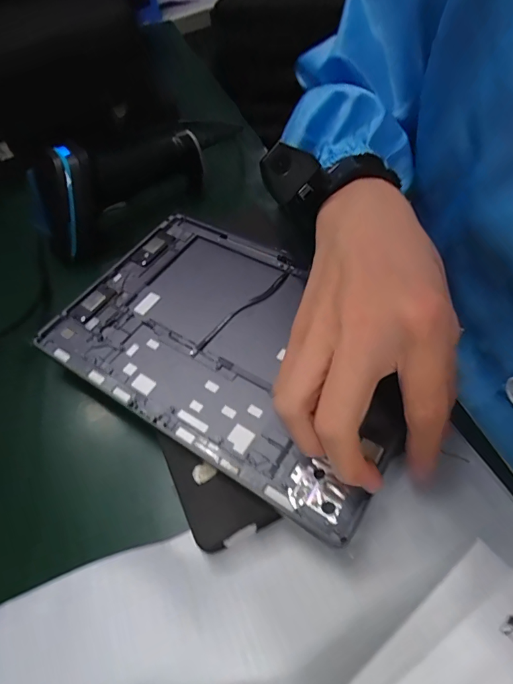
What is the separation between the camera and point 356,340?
19.0 centimetres

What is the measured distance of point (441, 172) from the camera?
294mm

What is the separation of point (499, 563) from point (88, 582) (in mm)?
201

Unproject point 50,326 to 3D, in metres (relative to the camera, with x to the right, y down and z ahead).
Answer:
(-0.154, -0.012, 0.312)

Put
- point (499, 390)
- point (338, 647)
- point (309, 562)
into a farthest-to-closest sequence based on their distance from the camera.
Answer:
point (499, 390), point (309, 562), point (338, 647)

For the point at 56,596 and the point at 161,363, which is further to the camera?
the point at 161,363

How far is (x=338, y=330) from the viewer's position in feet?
0.66

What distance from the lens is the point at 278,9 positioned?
720 millimetres

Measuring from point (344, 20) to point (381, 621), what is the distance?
0.38 metres

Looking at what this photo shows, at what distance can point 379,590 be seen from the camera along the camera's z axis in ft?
0.70

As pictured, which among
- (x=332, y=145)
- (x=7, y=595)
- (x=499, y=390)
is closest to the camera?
(x=499, y=390)

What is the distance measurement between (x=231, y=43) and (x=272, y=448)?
2.302ft

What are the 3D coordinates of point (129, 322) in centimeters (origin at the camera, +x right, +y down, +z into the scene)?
(-9.6, -1.5, 31.5)

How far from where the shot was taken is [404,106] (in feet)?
1.03

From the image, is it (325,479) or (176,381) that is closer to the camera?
(325,479)

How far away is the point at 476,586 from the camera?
180 mm

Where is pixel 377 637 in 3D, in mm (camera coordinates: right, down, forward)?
(58, 142, 201)

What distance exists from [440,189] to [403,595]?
257mm

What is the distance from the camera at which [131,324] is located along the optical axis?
0.31 meters

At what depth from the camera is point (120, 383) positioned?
0.930 feet

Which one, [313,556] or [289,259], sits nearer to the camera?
[313,556]

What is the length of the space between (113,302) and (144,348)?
54mm

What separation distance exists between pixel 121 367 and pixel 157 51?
58.2cm
